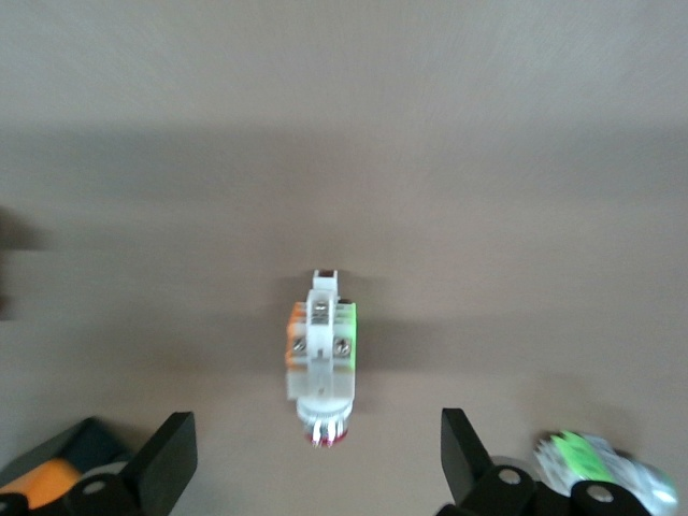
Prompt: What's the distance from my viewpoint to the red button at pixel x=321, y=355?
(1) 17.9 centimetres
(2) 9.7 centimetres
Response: 1

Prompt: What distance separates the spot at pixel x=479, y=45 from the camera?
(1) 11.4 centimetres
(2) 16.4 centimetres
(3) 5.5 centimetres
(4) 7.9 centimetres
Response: 2

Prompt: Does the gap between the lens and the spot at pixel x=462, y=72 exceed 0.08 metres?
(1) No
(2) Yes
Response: 2

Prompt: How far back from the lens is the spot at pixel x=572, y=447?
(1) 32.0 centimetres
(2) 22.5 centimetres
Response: 2

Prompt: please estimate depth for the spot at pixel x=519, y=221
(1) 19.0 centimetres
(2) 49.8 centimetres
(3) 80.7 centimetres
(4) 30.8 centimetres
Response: 1

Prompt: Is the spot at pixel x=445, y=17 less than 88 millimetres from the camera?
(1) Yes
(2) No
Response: 2

